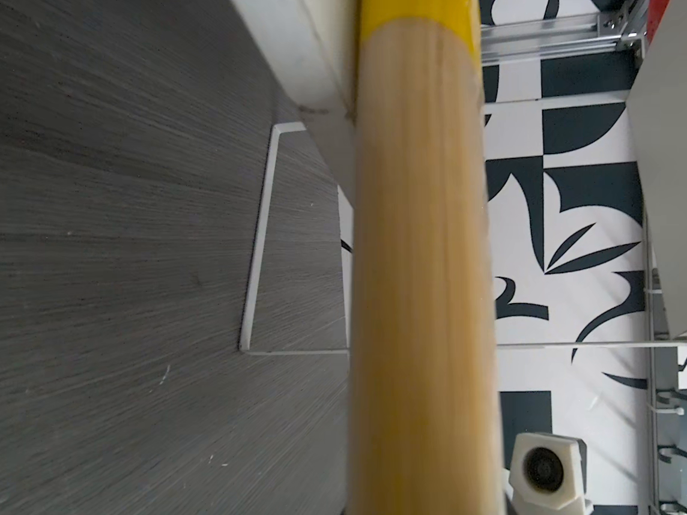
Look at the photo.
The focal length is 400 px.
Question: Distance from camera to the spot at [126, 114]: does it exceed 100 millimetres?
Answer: yep

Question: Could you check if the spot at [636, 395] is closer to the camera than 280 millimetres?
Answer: nope

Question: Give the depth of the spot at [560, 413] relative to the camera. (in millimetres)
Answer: 539 millimetres

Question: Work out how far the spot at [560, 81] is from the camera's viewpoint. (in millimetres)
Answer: 544 millimetres

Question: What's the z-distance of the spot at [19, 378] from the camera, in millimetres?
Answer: 193 millimetres

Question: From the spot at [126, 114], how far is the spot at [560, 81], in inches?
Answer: 21.4 inches

